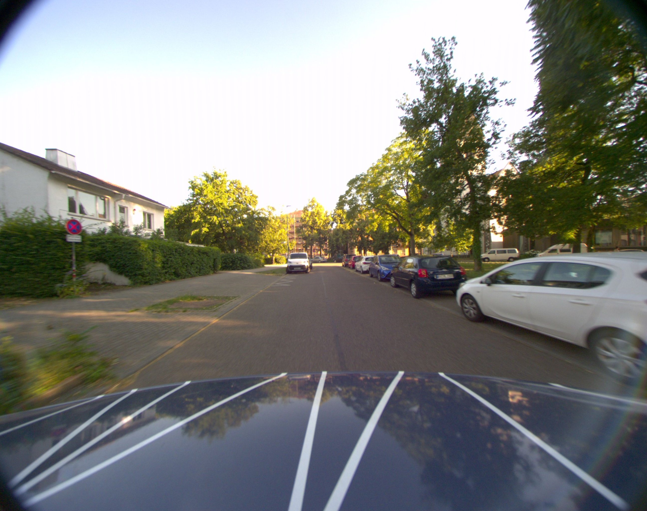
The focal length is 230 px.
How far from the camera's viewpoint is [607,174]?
1072 centimetres

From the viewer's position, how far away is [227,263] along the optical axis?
1031 inches

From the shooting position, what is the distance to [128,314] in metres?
6.49

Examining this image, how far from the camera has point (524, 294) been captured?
3.77 metres

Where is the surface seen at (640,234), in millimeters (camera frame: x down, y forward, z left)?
(-3120, 30226, -42009)

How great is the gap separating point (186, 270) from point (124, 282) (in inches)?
151

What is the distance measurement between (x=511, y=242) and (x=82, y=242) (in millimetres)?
54027

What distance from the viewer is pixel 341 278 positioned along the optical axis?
14914 millimetres

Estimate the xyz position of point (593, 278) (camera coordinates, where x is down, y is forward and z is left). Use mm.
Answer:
(258, 2930, -3462)

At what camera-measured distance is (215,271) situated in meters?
20.3

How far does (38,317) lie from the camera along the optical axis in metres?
6.25

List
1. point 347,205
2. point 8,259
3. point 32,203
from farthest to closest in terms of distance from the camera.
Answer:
point 347,205, point 32,203, point 8,259

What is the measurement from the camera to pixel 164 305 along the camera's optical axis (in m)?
7.69

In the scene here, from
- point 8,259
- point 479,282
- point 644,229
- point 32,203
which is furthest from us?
point 644,229

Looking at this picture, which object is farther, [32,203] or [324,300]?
[32,203]

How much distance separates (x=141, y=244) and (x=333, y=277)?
11000mm

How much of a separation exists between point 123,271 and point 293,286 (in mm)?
8436

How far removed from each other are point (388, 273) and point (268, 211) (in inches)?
1350

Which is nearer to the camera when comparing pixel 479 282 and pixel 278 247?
pixel 479 282

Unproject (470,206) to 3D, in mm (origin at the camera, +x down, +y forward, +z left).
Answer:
(-3473, 15219, -9772)

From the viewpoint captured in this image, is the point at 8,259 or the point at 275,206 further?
the point at 275,206

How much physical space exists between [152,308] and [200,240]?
22.8 metres

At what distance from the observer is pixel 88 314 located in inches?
262
